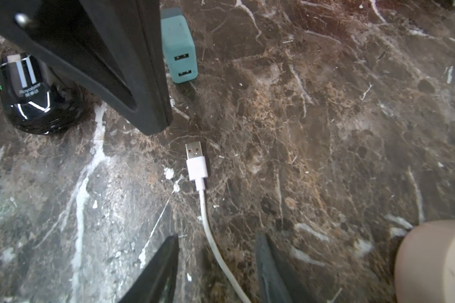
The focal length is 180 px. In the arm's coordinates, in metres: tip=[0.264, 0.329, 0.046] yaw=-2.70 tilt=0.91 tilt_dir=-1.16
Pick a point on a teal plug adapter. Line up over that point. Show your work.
Teal plug adapter: at (179, 51)
Spot straight below the gripper: (216, 242)
Offset right in the image ~ -0.033 m
Offset up in the image ~ 0.132 m
Image right, in the arm's axes = (cos(yaw), sin(yaw)) = (cos(-2.70), sin(-2.70)) = (-0.904, -0.427)
Image up, in the arm's axes = (-sin(yaw), cos(yaw)) = (0.427, -0.904)
Move = offset right * image right + offset up * image up = -0.033 * (-0.904, -0.427) + 0.132 * (0.427, -0.904) = (0.086, -0.105) m
Goal = tip + move = (0.264, 0.329) + (0.086, -0.105) = (0.350, 0.224) m
Distance to move = sqrt(0.086**2 + (-0.105)**2) = 0.136 m
Lined up before moving (within 0.02 m)? 0.136 >= 0.02, so no
